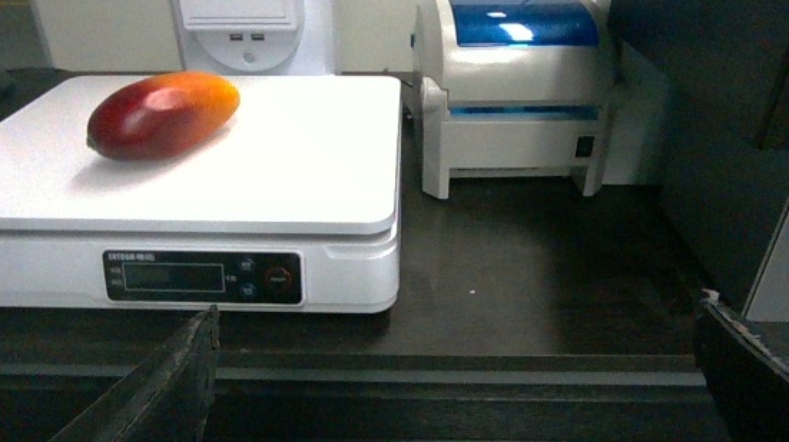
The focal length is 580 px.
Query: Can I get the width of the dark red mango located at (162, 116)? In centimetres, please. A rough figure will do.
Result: roughly 6 cm
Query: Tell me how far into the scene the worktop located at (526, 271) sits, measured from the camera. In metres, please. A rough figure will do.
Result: Looks like 0.46 m.
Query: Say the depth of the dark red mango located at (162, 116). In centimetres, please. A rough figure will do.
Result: 41 cm from the camera.
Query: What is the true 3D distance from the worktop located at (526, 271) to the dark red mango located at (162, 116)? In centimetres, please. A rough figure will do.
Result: Straight line: 30 cm.
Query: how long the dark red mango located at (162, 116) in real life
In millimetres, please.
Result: Probably 112 mm.
